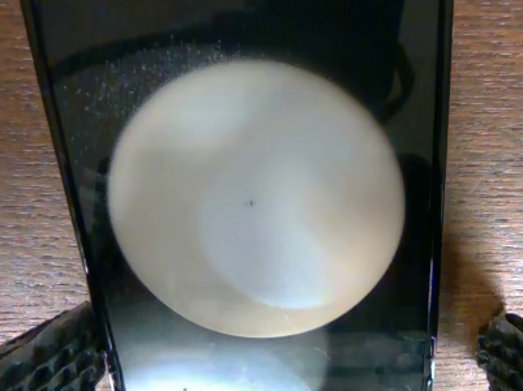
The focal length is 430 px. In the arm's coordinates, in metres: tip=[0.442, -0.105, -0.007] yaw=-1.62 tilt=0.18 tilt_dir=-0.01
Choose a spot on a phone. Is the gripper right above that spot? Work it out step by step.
Phone: pixel (142, 13)
Where the gripper would land: (300, 333)
Offset right in the picture ≈ -0.025 m
Offset up in the picture ≈ 0.066 m
Picture right, in the arm's axes = (cos(yaw), sin(yaw)) = (cos(-1.62), sin(-1.62)) = (-0.049, -0.999)
Picture up, in the arm's axes = (-sin(yaw), cos(yaw)) = (0.999, -0.049)
Move = offset right × picture right + offset up × picture up = -0.025 × (-0.049, -0.999) + 0.066 × (0.999, -0.049) = (0.067, 0.022) m
Target = tip + move = (0.442, -0.105) + (0.067, 0.022) = (0.509, -0.083) m
Length of the move = √(0.067² + 0.022²) = 0.071 m
Lined up (within 0.02 m)? 0.071 ≥ 0.02, so no
